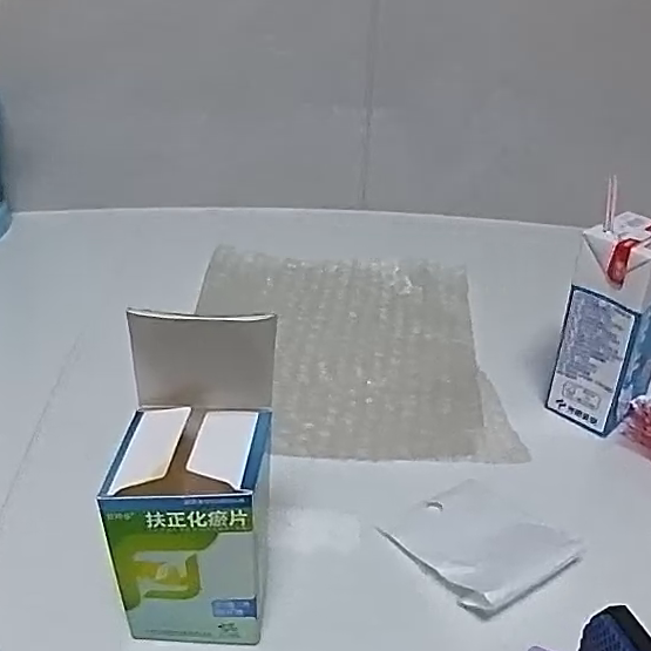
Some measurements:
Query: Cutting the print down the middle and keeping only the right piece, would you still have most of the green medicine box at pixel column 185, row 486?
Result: No.
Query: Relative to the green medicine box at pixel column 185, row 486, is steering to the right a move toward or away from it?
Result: Away from.
